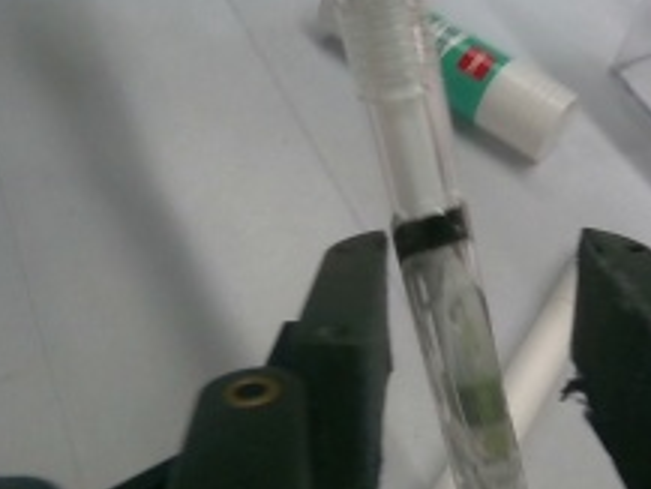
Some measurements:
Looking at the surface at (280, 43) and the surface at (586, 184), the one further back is the surface at (280, 43).
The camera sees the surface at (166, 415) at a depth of 7 inches.
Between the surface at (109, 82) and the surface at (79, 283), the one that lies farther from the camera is the surface at (109, 82).
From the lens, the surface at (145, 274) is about 8 inches away.
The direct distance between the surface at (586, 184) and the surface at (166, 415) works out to 6 inches.
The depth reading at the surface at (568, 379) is 7 inches.
